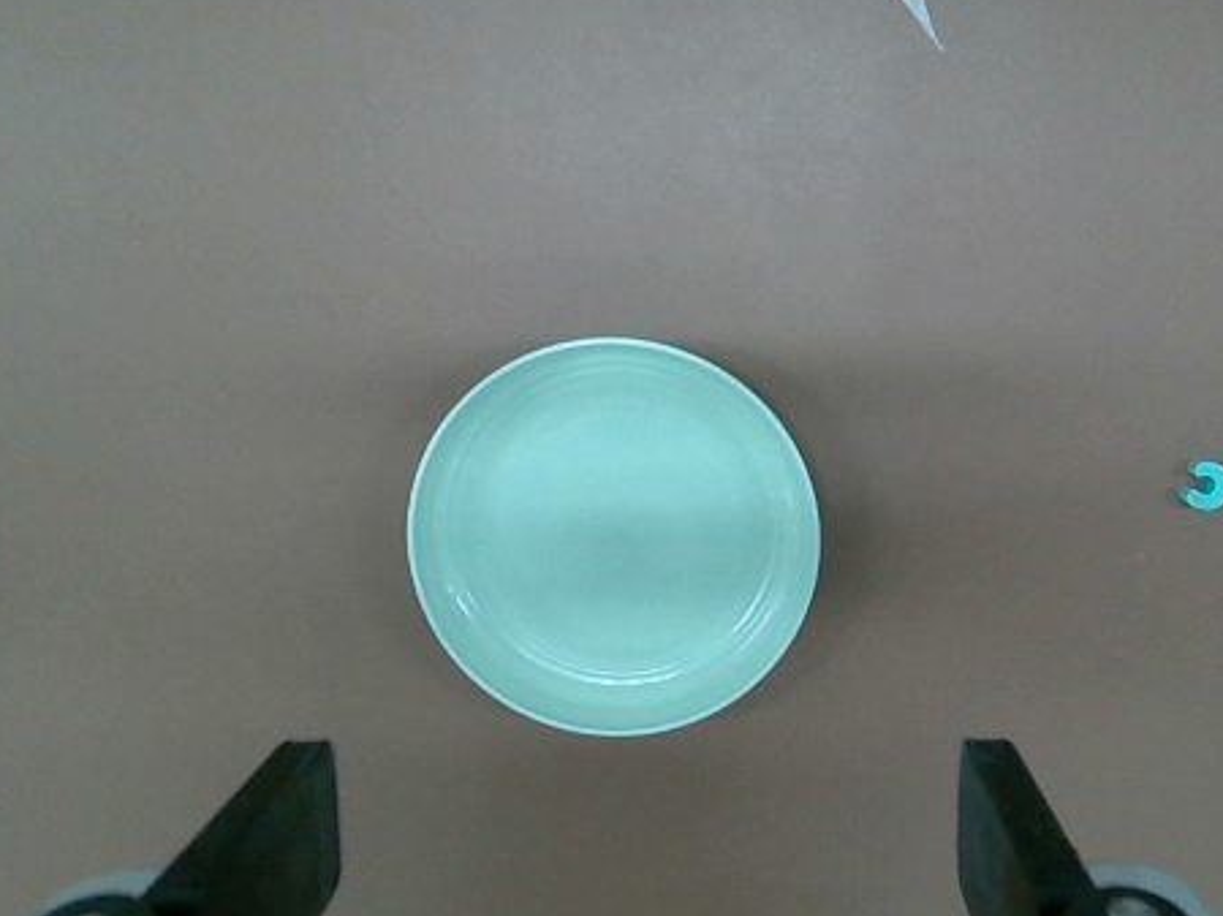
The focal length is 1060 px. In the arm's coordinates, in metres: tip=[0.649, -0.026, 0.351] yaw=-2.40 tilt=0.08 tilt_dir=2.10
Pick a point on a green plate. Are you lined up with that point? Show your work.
Green plate: at (615, 509)
Going straight down, the gripper lands at: (707, 379)
Offset right in the picture ≈ -0.048 m
Offset up in the picture ≈ -0.067 m
Picture right, in the arm's axes = (cos(yaw), sin(yaw)) = (cos(-2.40), sin(-2.40)) = (-0.737, -0.675)
Picture up, in the arm's axes = (-sin(yaw), cos(yaw)) = (0.675, -0.737)
Move = offset right × picture right + offset up × picture up = -0.048 × (-0.737, -0.675) + (-0.067) × (0.675, -0.737) = (-0.010, 0.082) m
Target = tip + move = (0.649, -0.026) + (-0.010, 0.082) = (0.639, 0.056) m
Distance to move = √((-0.010)² + 0.082²) = 0.083 m
Lined up (within 0.02 m)? 0.083 ≥ 0.02, so no
